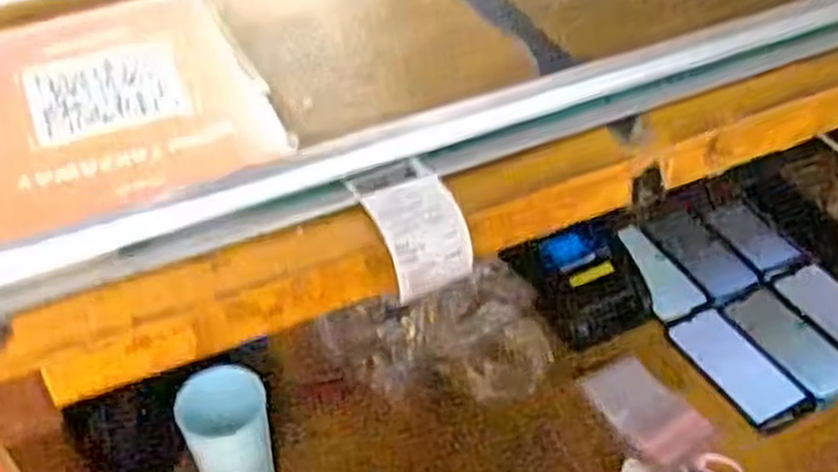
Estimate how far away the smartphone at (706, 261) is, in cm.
106.0
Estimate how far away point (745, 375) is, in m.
0.951
